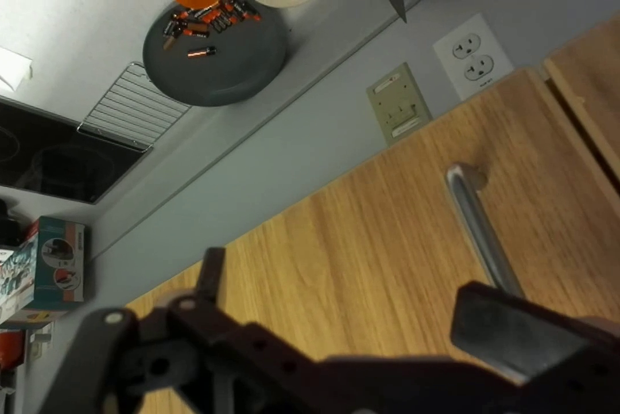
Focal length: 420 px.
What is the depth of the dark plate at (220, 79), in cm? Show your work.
Actual size ~ 25.8 cm
Edges: (143, 60), (286, 49)
Size in the image = sqrt((286 - 143)**2 + (60 - 49)**2) = 143 px
Distance = focal length * actual size / size in the image = 420 * 25.8 / 143 = 75.8 cm
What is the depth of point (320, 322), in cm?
22.3
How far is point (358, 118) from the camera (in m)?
0.680
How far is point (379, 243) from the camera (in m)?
0.207
